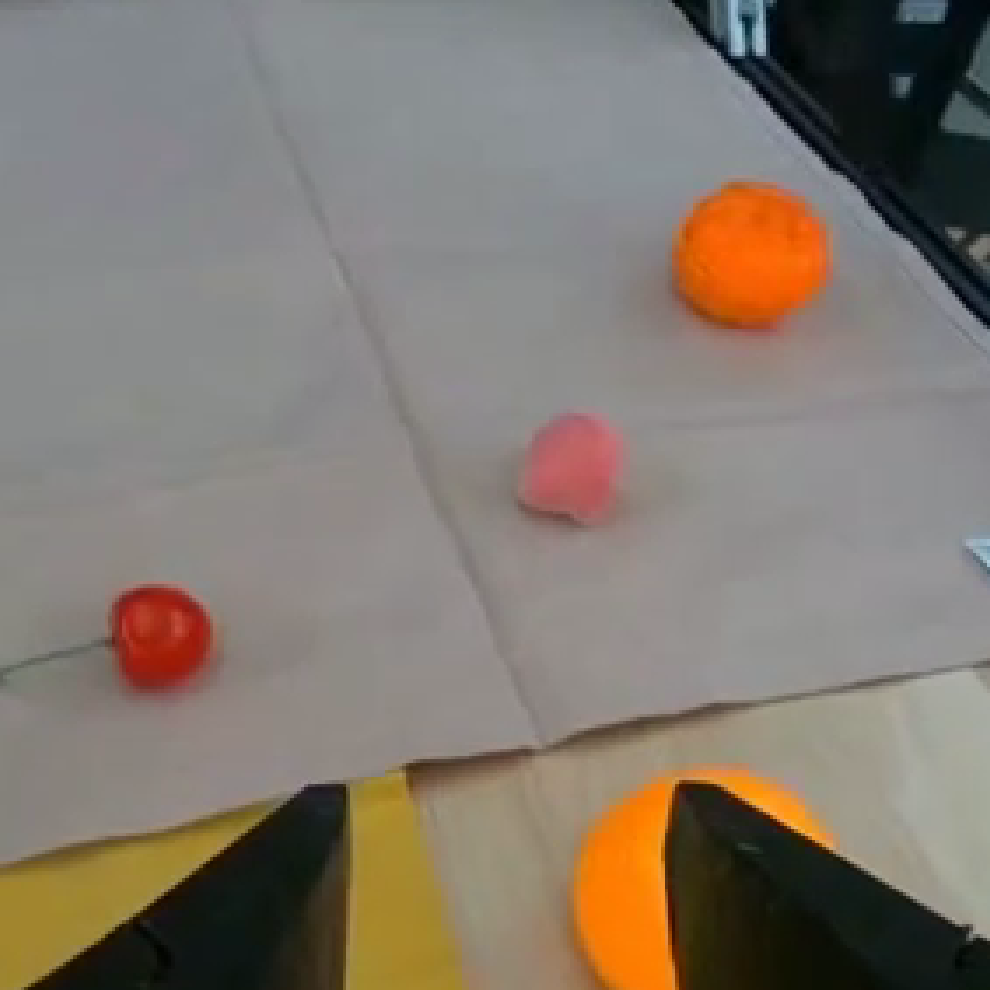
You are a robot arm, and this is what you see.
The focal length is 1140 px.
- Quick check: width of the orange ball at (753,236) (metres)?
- 0.050 m
